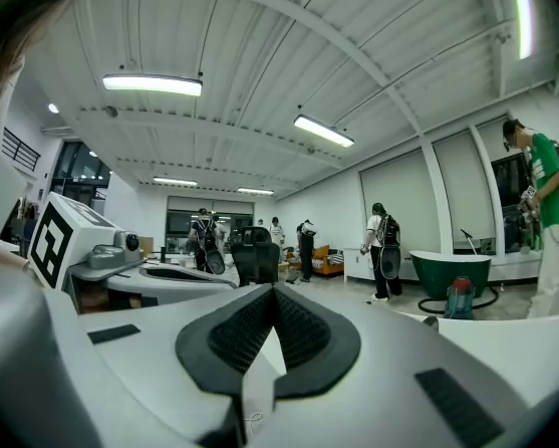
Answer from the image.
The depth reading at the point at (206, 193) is 5.14 m.
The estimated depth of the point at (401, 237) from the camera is 2.67 m.
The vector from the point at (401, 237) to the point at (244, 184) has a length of 4.46 m.
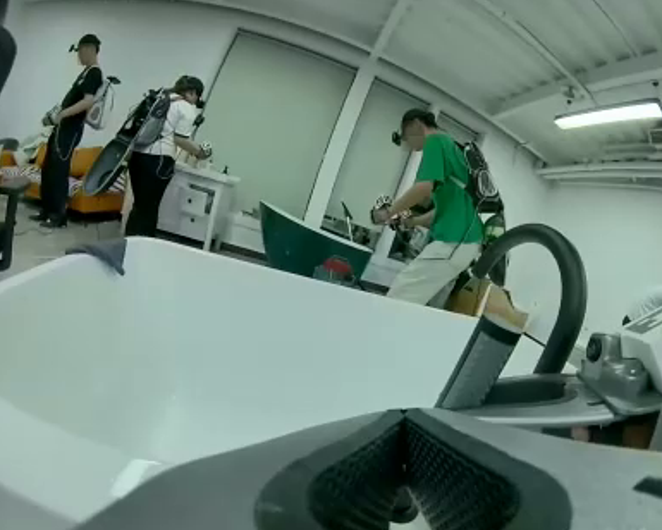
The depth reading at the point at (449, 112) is 2.99 m.
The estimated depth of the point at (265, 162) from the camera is 3.11 m.
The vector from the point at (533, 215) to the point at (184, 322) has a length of 4.58 m.
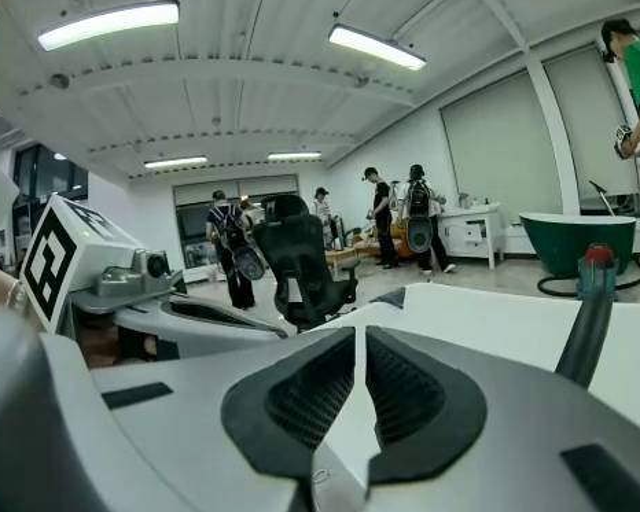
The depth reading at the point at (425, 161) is 3.17 m.
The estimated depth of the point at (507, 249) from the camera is 2.20 m.
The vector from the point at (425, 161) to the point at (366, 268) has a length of 2.25 m.
